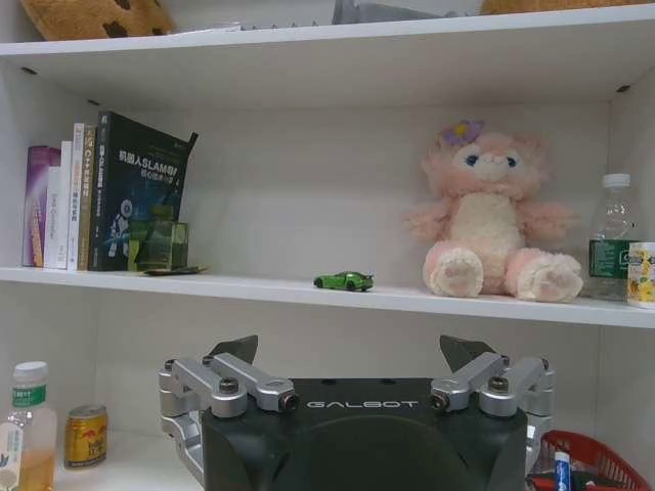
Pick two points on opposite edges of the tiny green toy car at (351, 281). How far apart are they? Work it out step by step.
Actual span ≈ 7.6 cm
Edge pixels: (316, 278), (372, 283)
Apparent span = √((372 − 316)² + (283 − 278)²) = 56 px
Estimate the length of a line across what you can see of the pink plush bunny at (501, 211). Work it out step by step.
Actual span ≈ 21.1 cm
Edge pixels: (418, 211), (569, 211)
Apparent span = 569 − 418 = 151 px
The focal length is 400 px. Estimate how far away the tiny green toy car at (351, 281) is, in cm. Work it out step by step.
Depth = focal length × actual span / apparent span = 400 × 7.6 / 56 = 54.3 cm
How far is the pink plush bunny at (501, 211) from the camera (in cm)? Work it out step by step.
Depth = focal length × actual span / apparent span = 400 × 21.1 / 151 = 55.9 cm
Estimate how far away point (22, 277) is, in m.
0.601
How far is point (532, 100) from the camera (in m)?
0.667
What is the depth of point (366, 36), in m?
0.503
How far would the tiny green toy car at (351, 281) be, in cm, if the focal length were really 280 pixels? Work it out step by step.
Depth = focal length × actual span / apparent span = 280 × 7.6 / 56 = 38.0 cm
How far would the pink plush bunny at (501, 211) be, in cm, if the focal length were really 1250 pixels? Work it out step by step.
Depth = focal length × actual span / apparent span = 1250 × 21.1 / 151 = 174.7 cm
